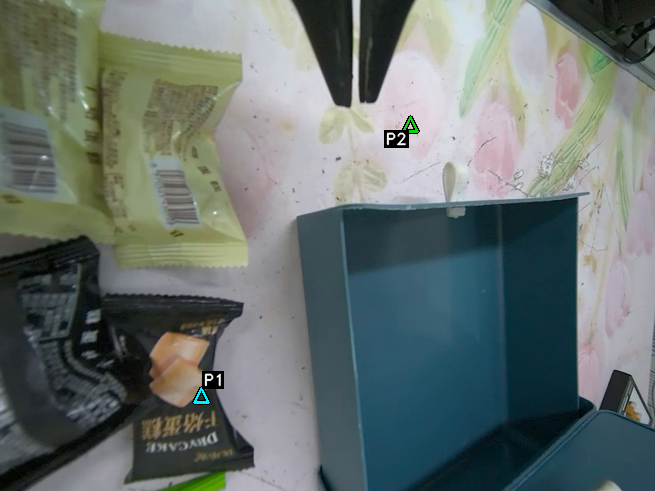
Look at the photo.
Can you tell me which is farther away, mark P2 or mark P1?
mark P2
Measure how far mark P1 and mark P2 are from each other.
about 18.7cm
